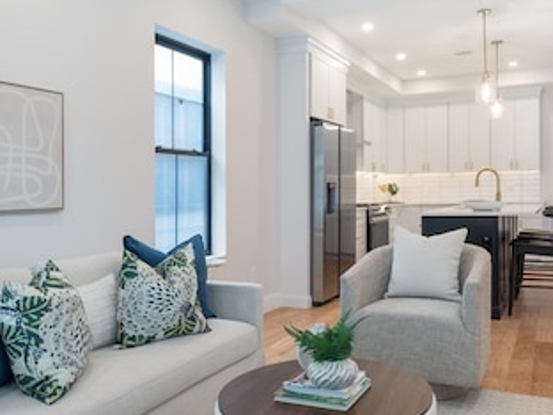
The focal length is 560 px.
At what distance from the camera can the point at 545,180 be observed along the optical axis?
7577 mm

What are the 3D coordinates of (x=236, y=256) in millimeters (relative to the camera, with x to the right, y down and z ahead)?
(-318, 424, 4899)

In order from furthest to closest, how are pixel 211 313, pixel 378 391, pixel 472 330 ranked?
pixel 211 313, pixel 472 330, pixel 378 391

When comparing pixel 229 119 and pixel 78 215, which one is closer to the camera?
pixel 78 215

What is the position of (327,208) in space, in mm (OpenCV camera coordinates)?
(514, 13, 5490)

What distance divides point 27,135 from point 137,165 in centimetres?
84

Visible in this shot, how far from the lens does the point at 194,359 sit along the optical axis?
2466 millimetres

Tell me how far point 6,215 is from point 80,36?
1.14 metres

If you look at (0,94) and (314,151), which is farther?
(314,151)

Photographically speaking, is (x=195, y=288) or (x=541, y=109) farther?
(x=541, y=109)

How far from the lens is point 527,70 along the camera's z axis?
725 centimetres

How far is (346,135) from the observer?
5.99 metres

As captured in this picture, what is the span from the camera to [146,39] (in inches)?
156

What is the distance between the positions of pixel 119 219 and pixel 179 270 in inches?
43.8

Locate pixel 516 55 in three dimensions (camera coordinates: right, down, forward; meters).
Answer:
(2.92, -1.84, 6.53)

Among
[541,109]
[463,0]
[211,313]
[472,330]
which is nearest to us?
[472,330]

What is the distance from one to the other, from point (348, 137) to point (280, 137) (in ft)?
3.05

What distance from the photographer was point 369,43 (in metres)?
6.21

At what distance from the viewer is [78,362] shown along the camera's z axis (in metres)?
2.14

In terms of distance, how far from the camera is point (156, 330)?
260cm

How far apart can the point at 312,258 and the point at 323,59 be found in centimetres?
200

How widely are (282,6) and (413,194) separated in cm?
441

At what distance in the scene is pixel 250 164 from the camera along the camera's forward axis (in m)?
5.08
